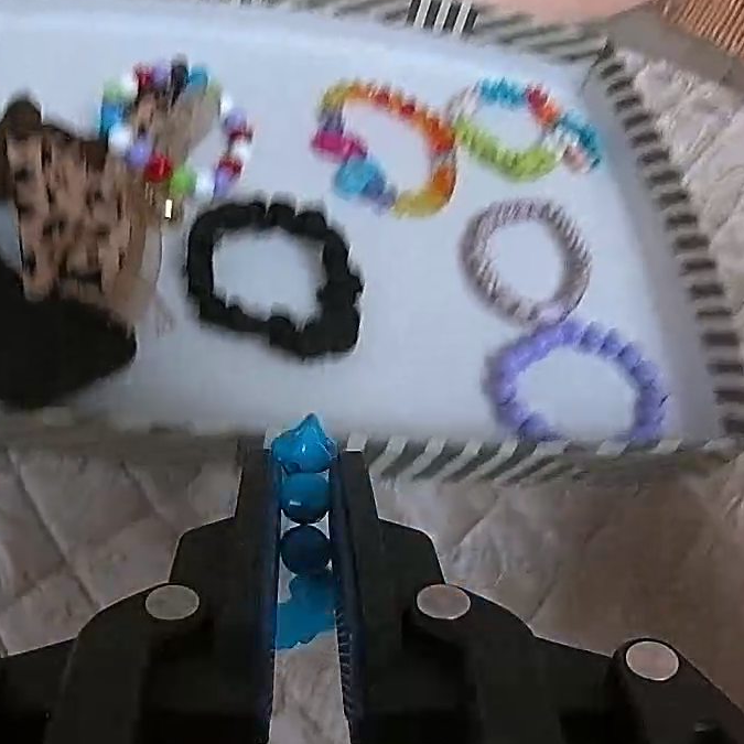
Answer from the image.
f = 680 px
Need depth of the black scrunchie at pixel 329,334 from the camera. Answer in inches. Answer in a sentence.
The camera is separated from the black scrunchie at pixel 329,334 by 8.8 inches.
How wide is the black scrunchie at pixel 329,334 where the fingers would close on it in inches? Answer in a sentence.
The black scrunchie at pixel 329,334 has a width of 2.4 inches.
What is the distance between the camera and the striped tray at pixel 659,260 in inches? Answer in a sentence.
The estimated depth of the striped tray at pixel 659,260 from the camera is 10.6 inches.
